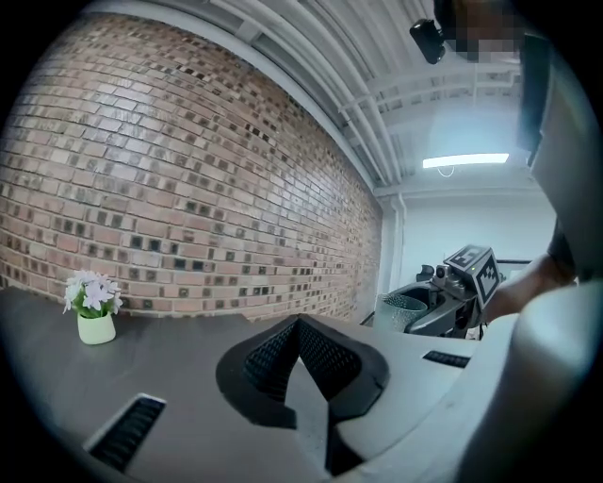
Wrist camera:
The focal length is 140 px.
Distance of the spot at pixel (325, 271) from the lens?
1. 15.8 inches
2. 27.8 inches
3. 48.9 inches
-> 3
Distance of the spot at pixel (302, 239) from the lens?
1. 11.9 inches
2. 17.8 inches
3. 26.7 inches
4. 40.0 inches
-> 4
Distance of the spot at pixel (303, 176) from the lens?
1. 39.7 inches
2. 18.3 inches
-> 1
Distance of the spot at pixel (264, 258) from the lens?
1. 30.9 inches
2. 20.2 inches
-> 1
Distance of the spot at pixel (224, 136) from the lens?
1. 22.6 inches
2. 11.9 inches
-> 1
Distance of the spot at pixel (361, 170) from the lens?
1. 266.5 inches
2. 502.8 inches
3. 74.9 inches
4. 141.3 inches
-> 3
